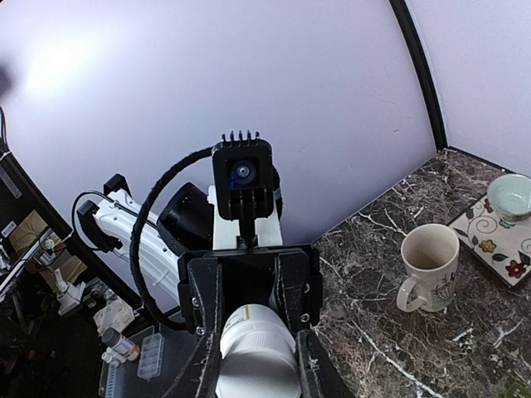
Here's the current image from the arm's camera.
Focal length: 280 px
Input: in the image, relative to the white cap seen at <259, 366>, is the mug seen at <430, 248> left or right?
Output: right
Input: With respect to the mug seen at <430, 248>, where is the white cap seen at <259, 366> in depth from the camera: farther or closer?
Output: closer
